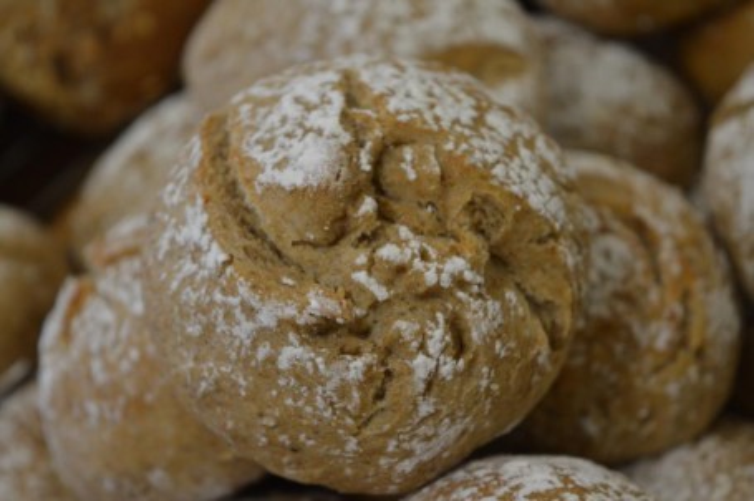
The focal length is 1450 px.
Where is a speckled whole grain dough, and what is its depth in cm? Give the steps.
Pixel: (367, 271)
Opposite edges: (221, 430), (512, 111)
Apparent size = sqrt((512 - 221)**2 + (430 - 111)**2) = 432 px
Physical size ~ 9.3 cm
Distance = focal length * physical size / apparent size = 1450 * 9.3 / 432 = 31.2 cm
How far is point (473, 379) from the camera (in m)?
0.312
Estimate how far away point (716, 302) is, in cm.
36.6
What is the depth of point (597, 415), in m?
0.362
